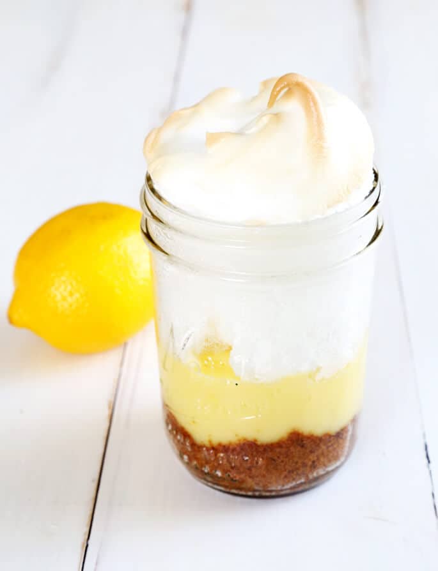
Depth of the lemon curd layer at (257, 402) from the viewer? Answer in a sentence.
The camera is 50.7 cm from the lemon curd layer at (257, 402).
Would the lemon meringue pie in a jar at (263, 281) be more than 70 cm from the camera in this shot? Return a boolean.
false
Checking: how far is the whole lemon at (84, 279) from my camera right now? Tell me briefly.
58.5 cm or so.
